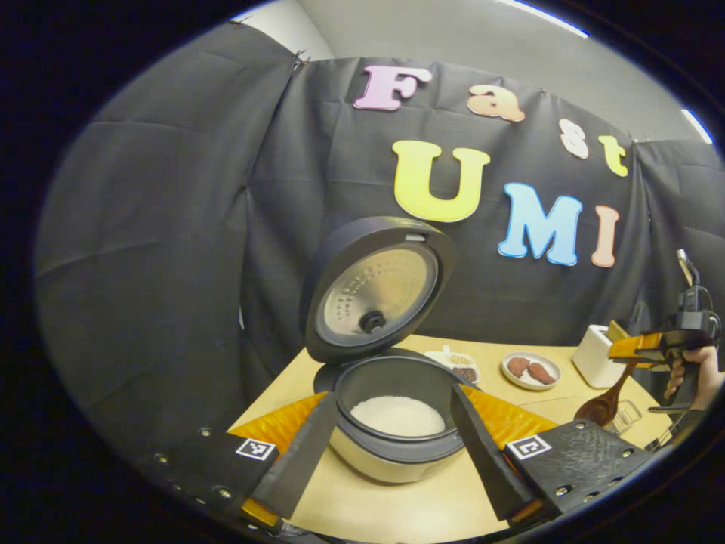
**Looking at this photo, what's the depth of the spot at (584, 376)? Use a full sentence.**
The range from the camera to the spot at (584, 376) is 483 millimeters.

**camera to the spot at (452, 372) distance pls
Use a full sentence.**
The spot at (452, 372) appears at a camera distance of 373 millimeters.

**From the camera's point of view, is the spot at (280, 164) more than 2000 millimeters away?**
no

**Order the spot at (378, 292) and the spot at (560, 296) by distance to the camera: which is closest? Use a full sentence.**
Looking at the spot at (378, 292) and the spot at (560, 296), what sits nearer the lens is the spot at (378, 292).

